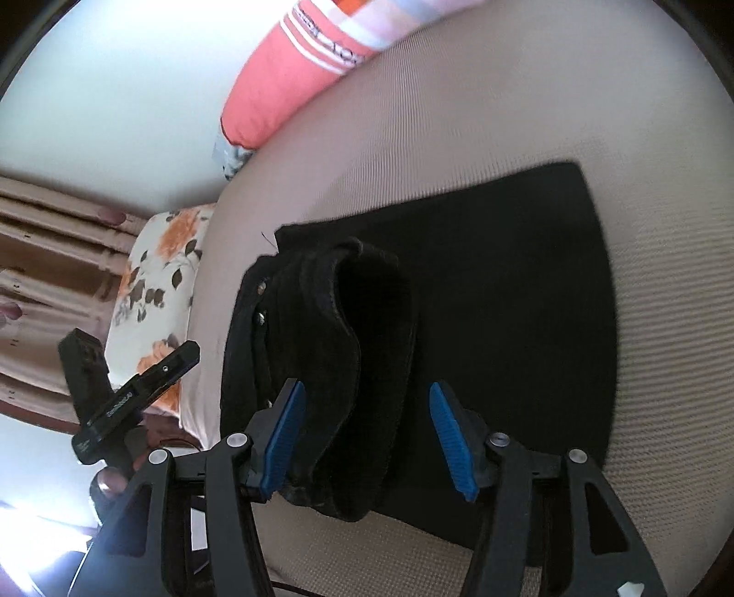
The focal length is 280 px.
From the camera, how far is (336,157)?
28.4 cm

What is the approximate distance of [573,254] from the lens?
0.357ft

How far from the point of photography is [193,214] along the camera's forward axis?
69.9cm

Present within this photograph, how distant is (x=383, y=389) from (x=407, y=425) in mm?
26

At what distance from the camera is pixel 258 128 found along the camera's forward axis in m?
0.456

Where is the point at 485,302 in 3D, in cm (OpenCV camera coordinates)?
(6.3, -0.4, 13.9)

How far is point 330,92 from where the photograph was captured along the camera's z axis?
13.97 inches

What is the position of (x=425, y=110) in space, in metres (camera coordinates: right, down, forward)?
(0.054, -0.180, 0.204)

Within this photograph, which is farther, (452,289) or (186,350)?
(186,350)

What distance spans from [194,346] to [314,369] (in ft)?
0.477

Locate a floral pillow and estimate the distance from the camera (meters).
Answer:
(156,284), 0.630 meters

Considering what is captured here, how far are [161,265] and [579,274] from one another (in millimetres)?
883

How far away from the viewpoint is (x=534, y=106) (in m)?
0.133

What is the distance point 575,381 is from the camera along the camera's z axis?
0.325 feet

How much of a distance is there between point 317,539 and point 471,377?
194 mm

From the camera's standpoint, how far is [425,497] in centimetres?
13.4

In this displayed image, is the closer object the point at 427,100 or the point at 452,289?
the point at 452,289
